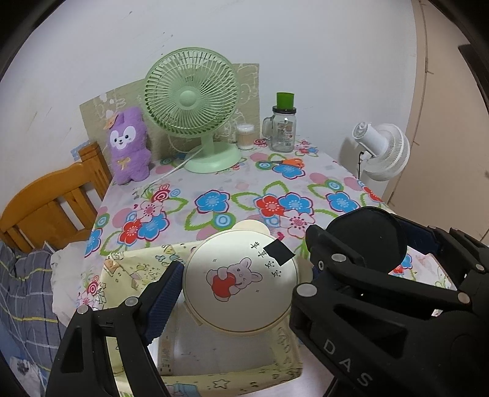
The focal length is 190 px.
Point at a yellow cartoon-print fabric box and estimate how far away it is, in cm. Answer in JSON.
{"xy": [131, 274], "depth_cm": 21.0}
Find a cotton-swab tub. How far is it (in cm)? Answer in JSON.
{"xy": [245, 136], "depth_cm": 55.9}
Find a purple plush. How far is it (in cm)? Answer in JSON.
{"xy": [128, 143], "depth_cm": 42.3}
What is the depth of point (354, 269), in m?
0.065
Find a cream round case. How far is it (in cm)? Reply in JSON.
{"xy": [241, 284], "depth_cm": 10.8}
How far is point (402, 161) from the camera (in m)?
0.556
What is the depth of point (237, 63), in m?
0.450
